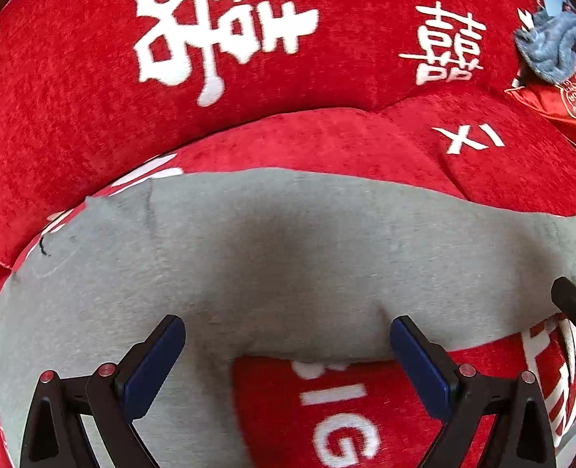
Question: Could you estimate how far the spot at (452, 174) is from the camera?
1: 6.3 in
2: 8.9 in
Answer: 2

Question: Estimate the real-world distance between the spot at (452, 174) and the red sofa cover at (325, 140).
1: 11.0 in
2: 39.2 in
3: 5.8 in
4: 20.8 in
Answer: 3

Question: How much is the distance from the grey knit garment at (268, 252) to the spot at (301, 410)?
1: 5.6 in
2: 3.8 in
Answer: 2

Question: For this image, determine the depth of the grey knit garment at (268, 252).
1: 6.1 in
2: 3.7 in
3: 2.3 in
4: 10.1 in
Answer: 1

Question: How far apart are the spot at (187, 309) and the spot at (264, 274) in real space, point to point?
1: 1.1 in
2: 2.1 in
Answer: 2

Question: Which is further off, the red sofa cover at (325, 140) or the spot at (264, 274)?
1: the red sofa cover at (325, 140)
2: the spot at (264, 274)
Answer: 1

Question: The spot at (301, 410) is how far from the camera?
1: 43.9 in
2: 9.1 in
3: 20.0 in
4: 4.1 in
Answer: 4

